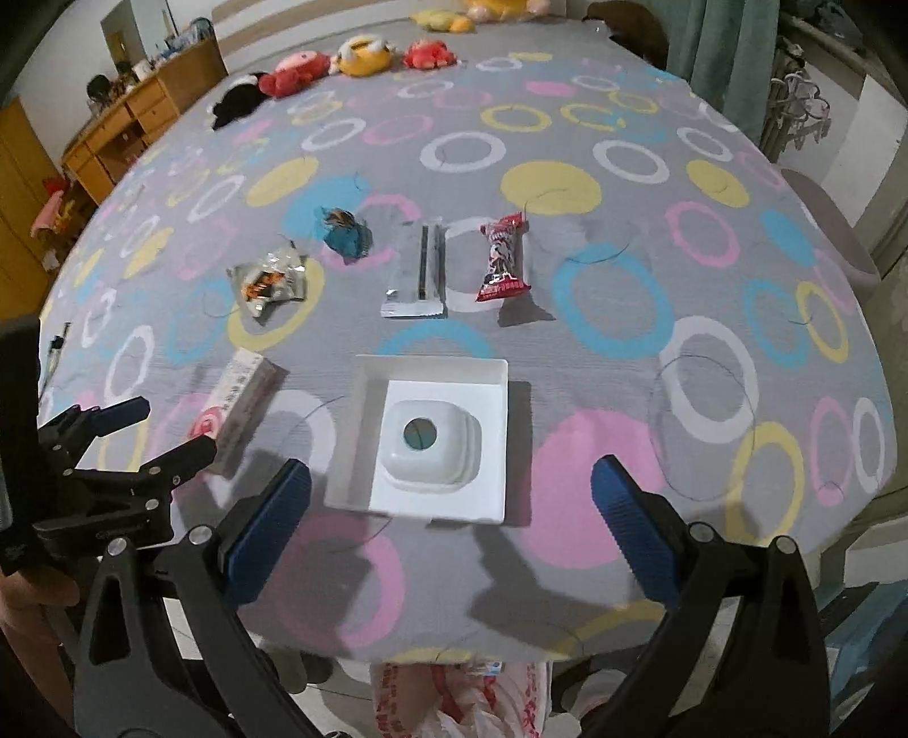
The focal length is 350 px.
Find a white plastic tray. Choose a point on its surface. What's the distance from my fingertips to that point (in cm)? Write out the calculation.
Where the fingertips would meet: at (457, 461), depth ≈ 12.9 cm
White plastic tray: at (474, 385), depth ≈ 23.6 cm
Forward = object depth - fingertip depth = 23.6 - 12.9 = 10.7 cm
Right of the fingertips ≈ 1.2 cm
Down from the fingertips ≈ -2.2 cm
Total distance = sqrt(forward^2 + right^2 + down^2) = sqrt(10.7^2 + 1.2^2 + (-2.2)^2) = 11.0 cm
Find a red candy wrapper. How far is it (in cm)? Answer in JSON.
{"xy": [503, 282], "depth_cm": 23.3}
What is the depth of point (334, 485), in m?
0.21
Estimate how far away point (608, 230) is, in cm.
29.2
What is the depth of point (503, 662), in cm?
16.0
